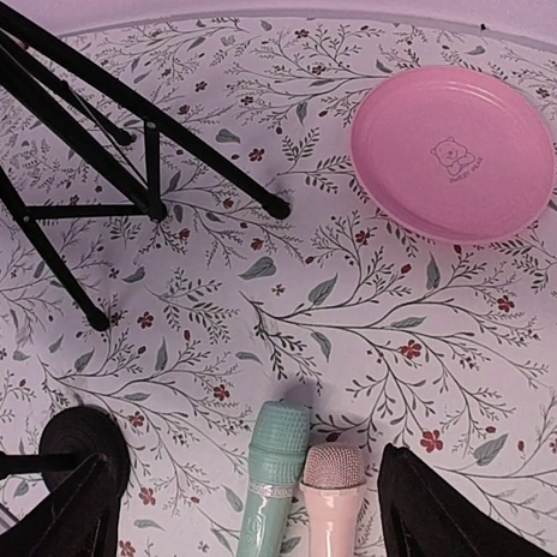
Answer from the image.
Q: In this frame, does nudging the floral cloth at (469, 355) right put more distance between it and the gripper?
A: Yes
Q: Does a forward translation of 10 cm carry the gripper's fingertips past the point level with the floral cloth at (469, 355)?
A: No
Q: To drag the pink dish at (453, 155) across to the floral cloth at (469, 355), does it go up or down in the image?
A: down
Q: For lining up with the pink dish at (453, 155), which lateral direction is correct for the gripper?
A: right
